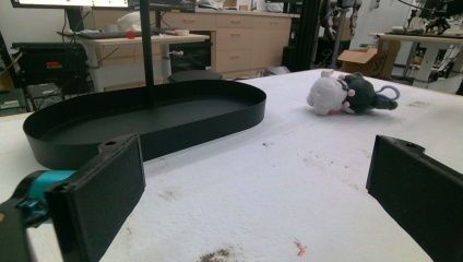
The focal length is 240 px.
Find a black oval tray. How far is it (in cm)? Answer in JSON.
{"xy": [147, 117], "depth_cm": 33.3}
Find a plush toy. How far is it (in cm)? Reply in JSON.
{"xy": [349, 94], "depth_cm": 34.6}
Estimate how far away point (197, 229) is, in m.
0.164
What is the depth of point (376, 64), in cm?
214.9
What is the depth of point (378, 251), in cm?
15.3
